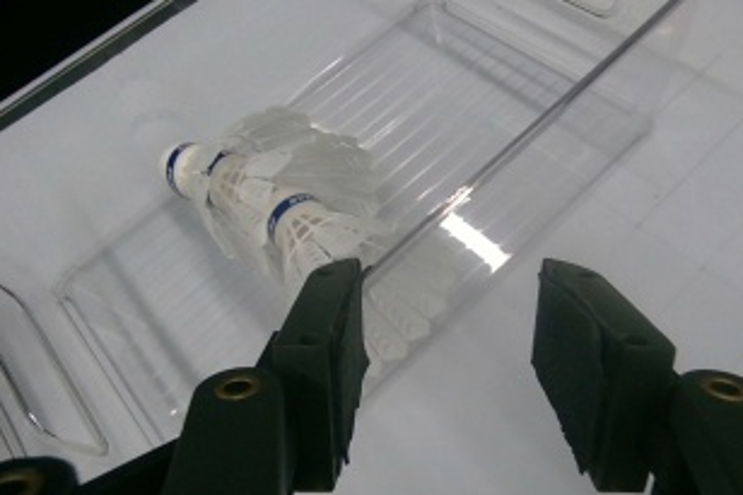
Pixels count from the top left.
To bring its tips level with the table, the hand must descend 0.09 m.
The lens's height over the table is 0.20 m.
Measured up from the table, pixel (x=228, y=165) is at 0.05 m.
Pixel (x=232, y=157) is 0.05 m above the table.
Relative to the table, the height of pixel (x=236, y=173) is 0.05 m.
